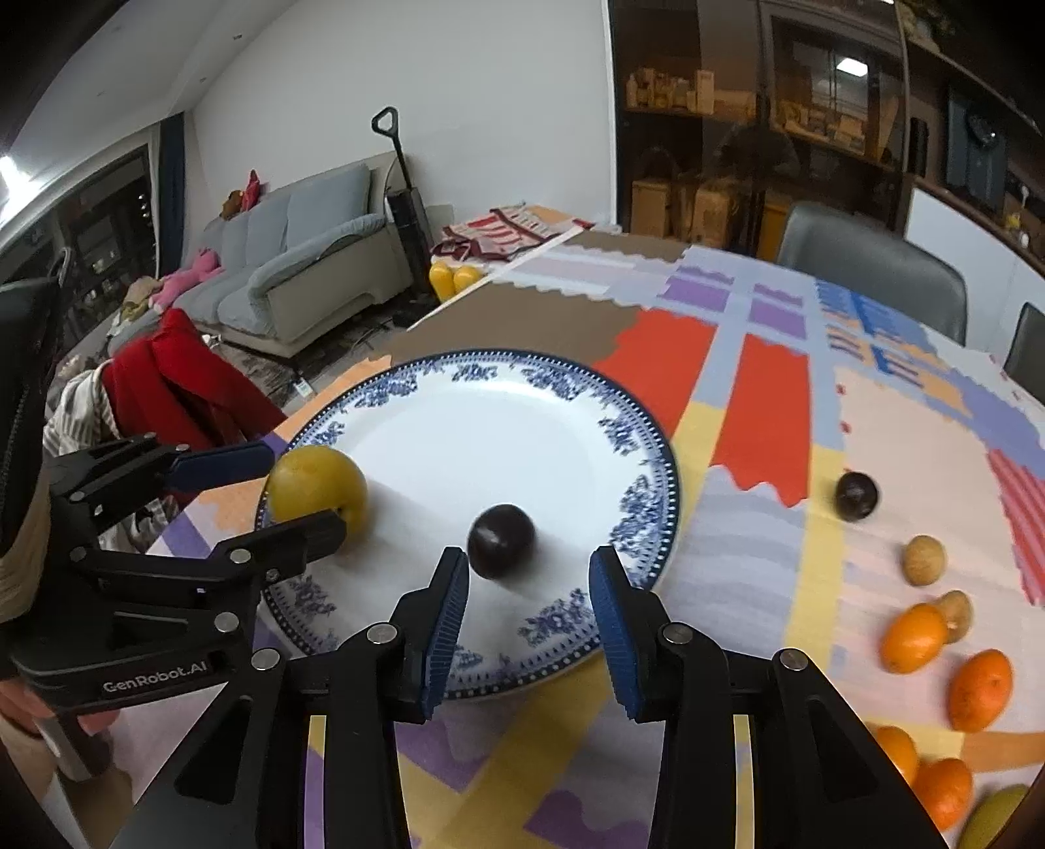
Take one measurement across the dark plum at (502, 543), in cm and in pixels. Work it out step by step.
True size: about 2.8 cm
Endpoints: (491, 507), (512, 576)
Size in pixels = sqrt((512 - 491)^2 + (576 - 507)^2) = 72 px
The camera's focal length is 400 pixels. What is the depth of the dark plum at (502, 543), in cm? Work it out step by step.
Distance = focal length * true size / size in pixels = 400 * 2.8 / 72 = 15.6 cm
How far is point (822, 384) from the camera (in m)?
0.247
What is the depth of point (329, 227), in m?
1.701
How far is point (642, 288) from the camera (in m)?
0.369
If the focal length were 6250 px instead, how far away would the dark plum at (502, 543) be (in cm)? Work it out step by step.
Distance = focal length * true size / size in pixels = 6250 * 2.8 / 72 = 243.1 cm
